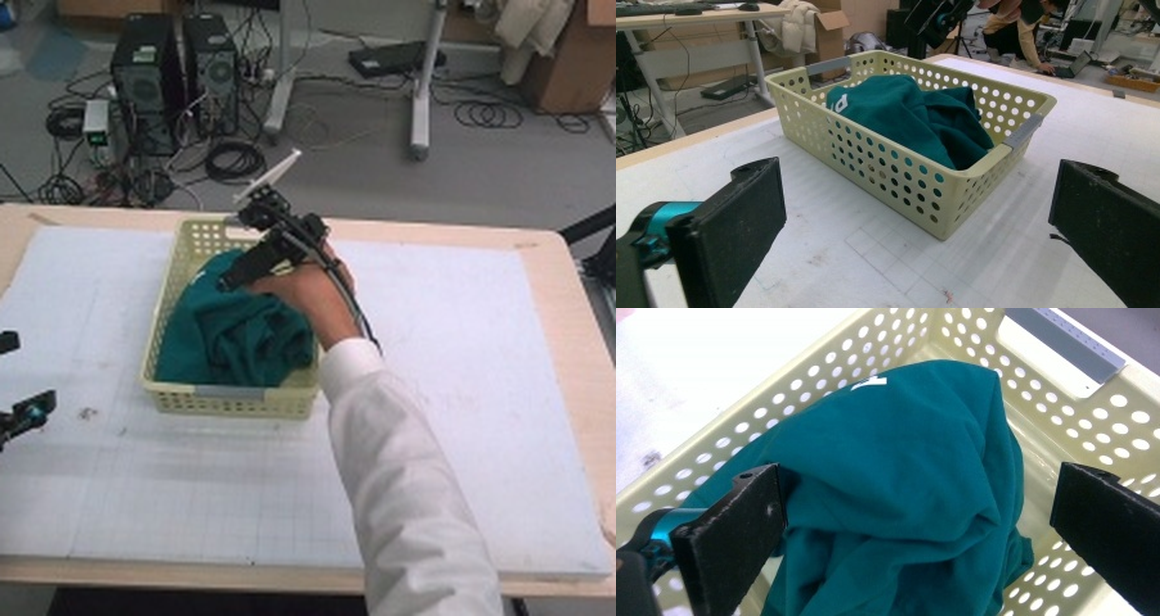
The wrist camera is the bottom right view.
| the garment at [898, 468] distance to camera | 5.9 inches |
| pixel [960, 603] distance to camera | 6.0 inches |
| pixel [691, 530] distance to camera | 2.3 inches |
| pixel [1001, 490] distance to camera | 6.8 inches |
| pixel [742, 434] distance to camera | 7.1 inches |
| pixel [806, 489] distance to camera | 6.1 inches |
